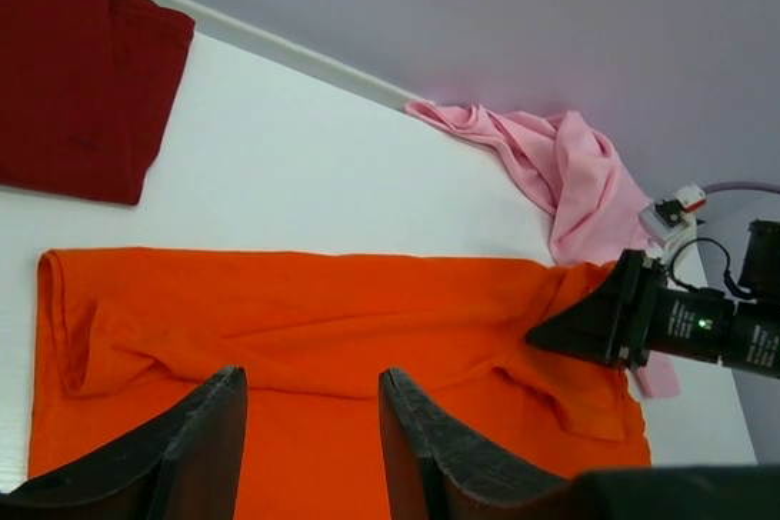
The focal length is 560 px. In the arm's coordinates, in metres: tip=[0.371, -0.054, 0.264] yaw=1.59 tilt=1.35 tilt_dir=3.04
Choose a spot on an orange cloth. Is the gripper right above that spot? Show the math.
Orange cloth: pixel (139, 325)
Going straight down, the gripper lands at: (132, 484)
Offset right in the image ≈ -0.012 m
Offset up in the image ≈ 0.103 m
Image right, in the arm's axes = (cos(yaw), sin(yaw)) = (cos(1.59), sin(1.59)) = (-0.019, 1.000)
Image up, in the arm's axes = (-sin(yaw), cos(yaw)) = (-1.000, -0.019)
Move = offset right × image right + offset up × image up = -0.012 × (-0.019, 1.000) + 0.103 × (-1.000, -0.019) = (-0.103, -0.014) m
Target = tip + move = (0.371, -0.054) + (-0.103, -0.014) = (0.268, -0.068) m
Length of the move = √((-0.103)² + (-0.014)²) = 0.104 m
Lined up (within 0.02 m)? 0.104 ≥ 0.02, so no
